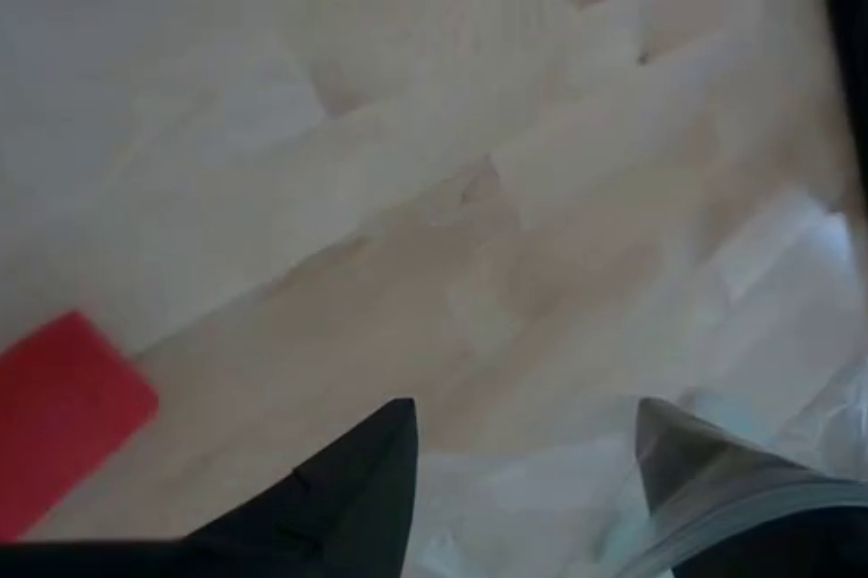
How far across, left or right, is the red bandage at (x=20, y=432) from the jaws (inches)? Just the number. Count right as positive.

-5.9

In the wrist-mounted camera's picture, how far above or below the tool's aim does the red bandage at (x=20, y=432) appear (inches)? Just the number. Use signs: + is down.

+1.5

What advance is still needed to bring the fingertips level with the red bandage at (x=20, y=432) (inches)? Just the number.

2.2

